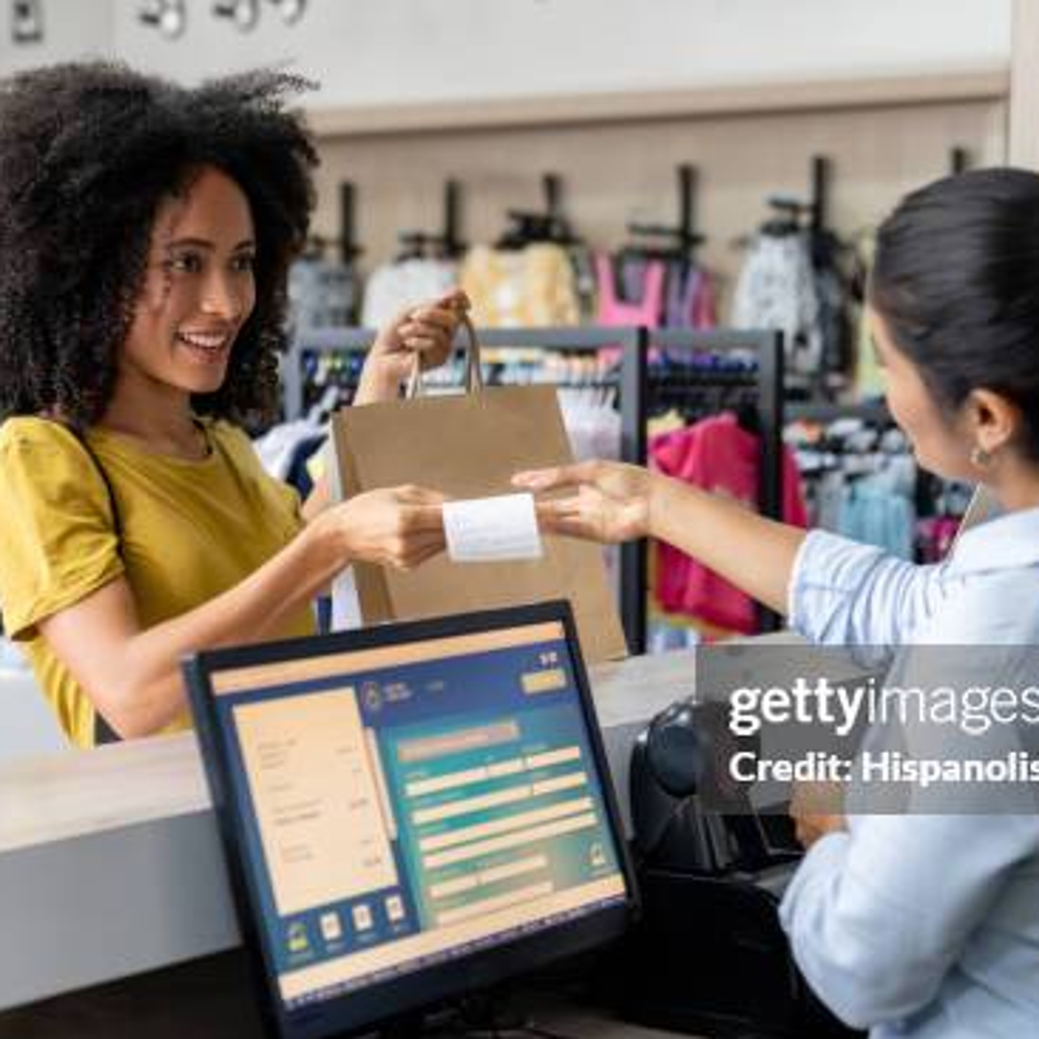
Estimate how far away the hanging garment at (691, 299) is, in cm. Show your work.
Opposite edges: (688, 263), (688, 329)
Real span ≈ 27.5 cm
Span in the image = 329 - 263 = 66 px
Focal length ≈ 2050 px
Distance = focal length * real span / span in the image = 2050 * 27.5 / 66 = 854.2 cm
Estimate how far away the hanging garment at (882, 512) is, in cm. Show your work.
Opposite edges: (882, 474), (882, 549)
Real span ≈ 22.1 cm
Span in the image = 549 - 474 = 75 px
Distance = focal length * real span / span in the image = 2050 * 22.1 / 75 = 604.1 cm
